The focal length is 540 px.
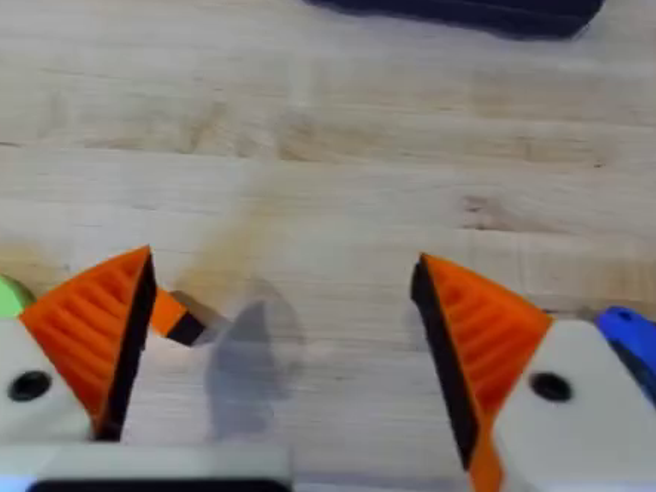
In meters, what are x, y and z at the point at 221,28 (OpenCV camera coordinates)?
(-0.088, -0.178, 0.436)

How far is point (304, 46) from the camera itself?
0.439m

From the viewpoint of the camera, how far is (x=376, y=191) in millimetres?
413

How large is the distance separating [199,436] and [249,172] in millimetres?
192

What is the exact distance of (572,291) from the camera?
1.340 ft

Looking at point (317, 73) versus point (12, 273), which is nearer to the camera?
point (12, 273)

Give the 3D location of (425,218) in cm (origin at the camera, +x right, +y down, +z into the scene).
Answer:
(7.2, -2.1, 41.2)

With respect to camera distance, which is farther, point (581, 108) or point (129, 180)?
point (581, 108)

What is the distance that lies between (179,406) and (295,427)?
3.13 inches

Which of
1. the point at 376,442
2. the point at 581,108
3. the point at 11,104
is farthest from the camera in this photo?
the point at 581,108

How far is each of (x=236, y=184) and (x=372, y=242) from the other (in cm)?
11.1

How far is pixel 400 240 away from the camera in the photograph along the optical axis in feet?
1.330

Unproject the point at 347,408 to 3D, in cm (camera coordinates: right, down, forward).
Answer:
(1.2, 11.0, 37.2)

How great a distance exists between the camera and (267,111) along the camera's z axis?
0.421 m

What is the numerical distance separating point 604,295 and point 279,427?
252 millimetres

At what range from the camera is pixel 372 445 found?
0.368m

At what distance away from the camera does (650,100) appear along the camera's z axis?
1.490 feet

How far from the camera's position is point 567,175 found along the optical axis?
0.431 meters

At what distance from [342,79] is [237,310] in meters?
0.202

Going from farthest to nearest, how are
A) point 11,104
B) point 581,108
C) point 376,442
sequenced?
1. point 581,108
2. point 11,104
3. point 376,442

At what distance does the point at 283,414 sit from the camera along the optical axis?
1.204 feet

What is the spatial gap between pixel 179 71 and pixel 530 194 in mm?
289

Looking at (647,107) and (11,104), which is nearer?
(11,104)
